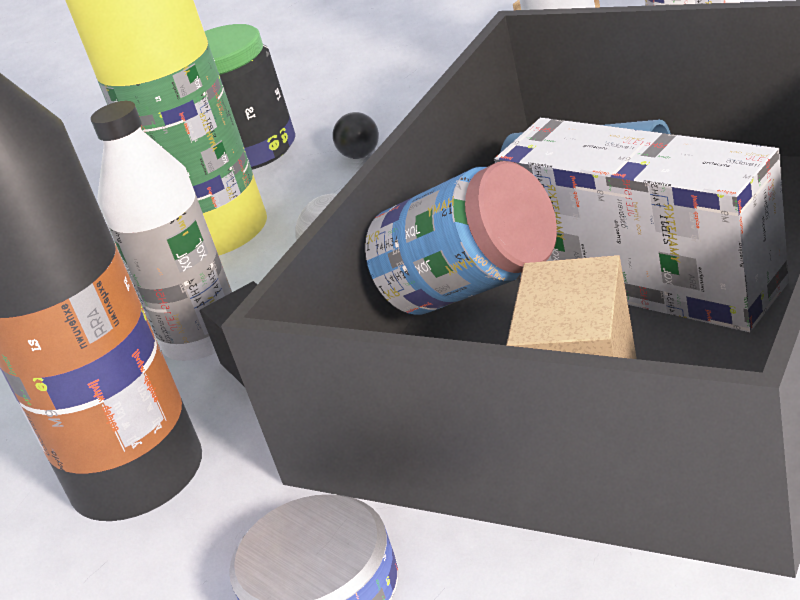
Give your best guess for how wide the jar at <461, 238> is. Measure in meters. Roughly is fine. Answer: 0.07 meters
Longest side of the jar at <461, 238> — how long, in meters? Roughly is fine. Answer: 0.12 meters
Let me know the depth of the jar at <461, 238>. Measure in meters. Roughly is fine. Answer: 0.72 meters
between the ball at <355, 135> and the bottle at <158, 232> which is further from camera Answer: the ball
